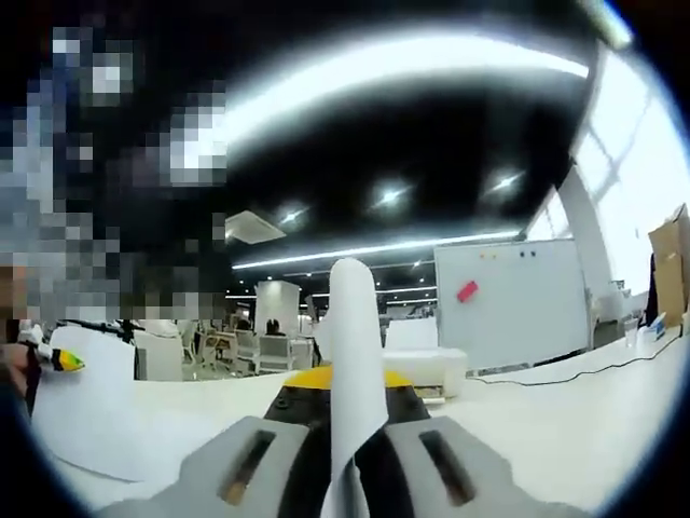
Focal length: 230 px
Which is farther from the spot the photo was taken from, the surface at column 491, row 339 or the surface at column 515, row 223?

The surface at column 515, row 223.

Camera-to-surface at column 240, row 287 range (m)?

5.51 metres.

depth from camera for the surface at column 432, row 401
Answer in m.

0.50 metres.

Of the surface at column 539, row 259 and the surface at column 435, row 80, which sits deeper in the scene?

The surface at column 435, row 80.

Taking depth into account, what's the distance between the surface at column 491, row 339 and the surface at column 240, row 287 (m)?

5.81 metres.

